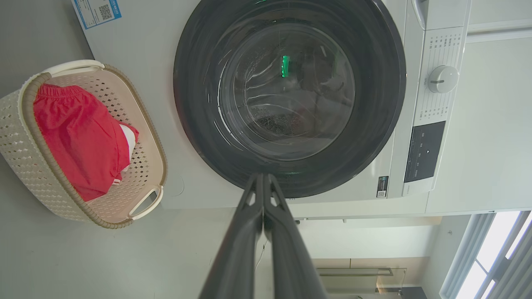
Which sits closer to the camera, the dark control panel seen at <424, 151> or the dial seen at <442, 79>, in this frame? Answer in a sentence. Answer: Pretty sure it's the dial.
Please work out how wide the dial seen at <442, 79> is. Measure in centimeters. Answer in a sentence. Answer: It's about 5.2 cm across.
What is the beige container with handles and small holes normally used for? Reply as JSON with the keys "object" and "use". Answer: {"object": "laundry basket", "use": "holding and carrying clothes"}
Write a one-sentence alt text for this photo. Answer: A sideways view of a front-loading laundry machine with a dark round door, a basket of red clothing beside it and a dark gripper in front.
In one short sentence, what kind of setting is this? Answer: It is an indoor room with a pale floor, white surfaces and a bright window in the background.
